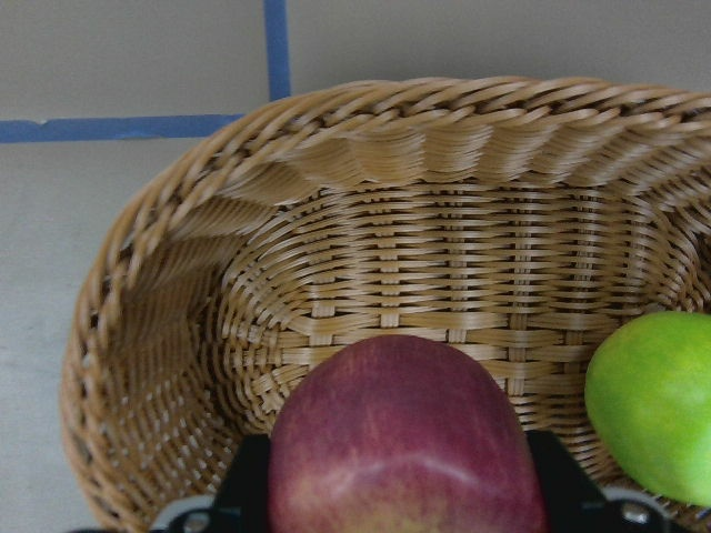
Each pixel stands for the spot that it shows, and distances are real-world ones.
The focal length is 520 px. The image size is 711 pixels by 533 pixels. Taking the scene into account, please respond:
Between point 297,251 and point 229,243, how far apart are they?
0.103 feet

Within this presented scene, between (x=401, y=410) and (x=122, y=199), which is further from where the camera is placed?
(x=122, y=199)

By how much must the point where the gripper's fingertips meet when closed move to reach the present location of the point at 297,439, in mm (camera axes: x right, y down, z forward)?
(-27, -16, -34)

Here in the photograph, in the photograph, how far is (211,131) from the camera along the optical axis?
0.24 m

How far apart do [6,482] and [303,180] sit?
21.9 cm

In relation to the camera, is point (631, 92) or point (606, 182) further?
point (606, 182)

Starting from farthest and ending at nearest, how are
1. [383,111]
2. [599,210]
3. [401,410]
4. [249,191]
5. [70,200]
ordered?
[599,210] → [70,200] → [249,191] → [383,111] → [401,410]

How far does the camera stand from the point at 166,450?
229mm

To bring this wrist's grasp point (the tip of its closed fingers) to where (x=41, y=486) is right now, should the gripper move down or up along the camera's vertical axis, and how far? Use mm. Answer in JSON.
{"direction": "down", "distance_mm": 55}

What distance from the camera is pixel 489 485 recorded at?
0.374ft

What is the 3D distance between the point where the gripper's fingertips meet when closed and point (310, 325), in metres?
0.10

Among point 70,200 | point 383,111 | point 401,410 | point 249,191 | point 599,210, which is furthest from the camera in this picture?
point 599,210

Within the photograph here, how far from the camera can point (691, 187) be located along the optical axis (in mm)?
235

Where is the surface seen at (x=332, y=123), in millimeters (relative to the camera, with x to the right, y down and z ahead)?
(-8, -50, 180)

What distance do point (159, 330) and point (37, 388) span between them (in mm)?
86

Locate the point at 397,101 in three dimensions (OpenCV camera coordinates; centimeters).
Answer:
(1.4, -5.8, 17.8)

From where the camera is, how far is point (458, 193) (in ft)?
0.81

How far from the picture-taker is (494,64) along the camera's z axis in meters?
0.24

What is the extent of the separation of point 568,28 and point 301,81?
12.8 centimetres

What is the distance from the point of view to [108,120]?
9.14 inches

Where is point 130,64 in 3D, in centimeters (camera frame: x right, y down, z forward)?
(-10.2, -9.1, 23.1)

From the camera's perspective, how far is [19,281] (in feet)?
0.79

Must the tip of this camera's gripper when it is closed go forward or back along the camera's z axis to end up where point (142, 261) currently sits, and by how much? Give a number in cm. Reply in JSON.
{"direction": "forward", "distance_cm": 2.2}

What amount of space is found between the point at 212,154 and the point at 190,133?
69 millimetres

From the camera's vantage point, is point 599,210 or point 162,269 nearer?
point 162,269

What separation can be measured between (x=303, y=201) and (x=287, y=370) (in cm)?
8.4

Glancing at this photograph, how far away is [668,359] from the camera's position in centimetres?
21.1
